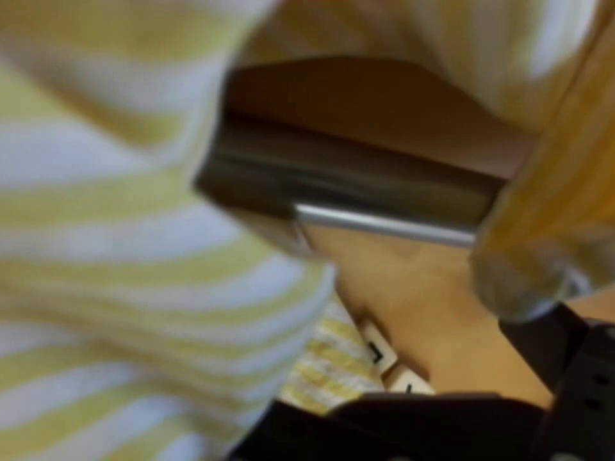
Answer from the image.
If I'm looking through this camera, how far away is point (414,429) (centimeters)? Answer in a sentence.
I'd estimate 8.5 cm.

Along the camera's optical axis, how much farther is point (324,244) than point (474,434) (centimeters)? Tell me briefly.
Just about 4.9 cm.

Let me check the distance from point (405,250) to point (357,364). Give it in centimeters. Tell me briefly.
~3.9 cm

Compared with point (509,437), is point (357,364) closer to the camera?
no

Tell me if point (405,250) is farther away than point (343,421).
yes

